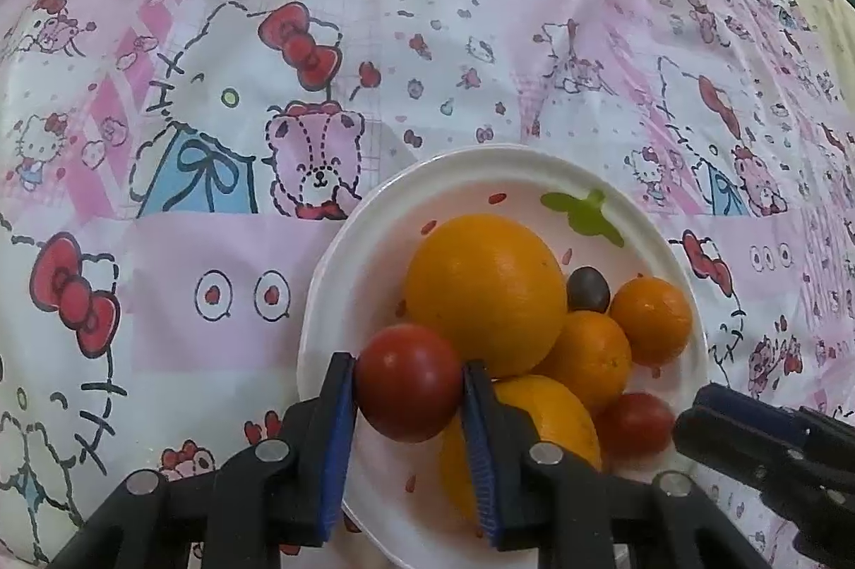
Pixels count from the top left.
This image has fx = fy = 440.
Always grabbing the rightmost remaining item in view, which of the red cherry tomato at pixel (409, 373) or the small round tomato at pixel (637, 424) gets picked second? the red cherry tomato
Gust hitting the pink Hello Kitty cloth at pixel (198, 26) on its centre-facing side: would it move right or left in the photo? left
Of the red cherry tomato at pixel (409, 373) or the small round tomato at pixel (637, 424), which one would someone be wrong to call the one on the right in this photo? the red cherry tomato
